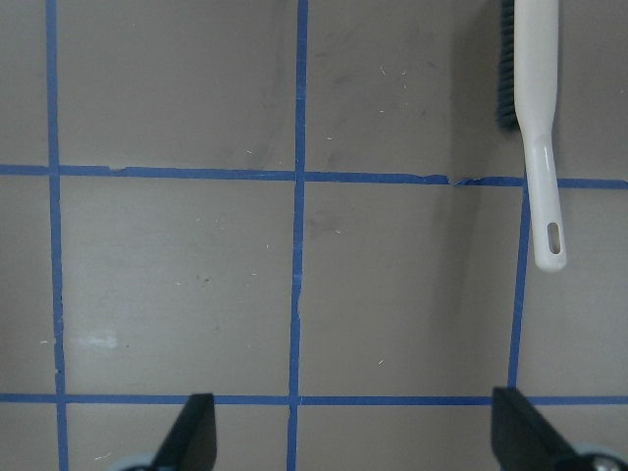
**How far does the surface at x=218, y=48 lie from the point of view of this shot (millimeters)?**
445 mm.

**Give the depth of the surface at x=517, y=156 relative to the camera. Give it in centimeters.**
47.0 cm.

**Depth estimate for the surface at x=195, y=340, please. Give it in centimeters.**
48.0 cm.

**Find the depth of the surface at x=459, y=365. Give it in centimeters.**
49.5 cm.

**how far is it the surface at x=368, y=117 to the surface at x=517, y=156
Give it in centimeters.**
16.0 cm.

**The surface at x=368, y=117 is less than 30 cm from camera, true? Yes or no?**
No.

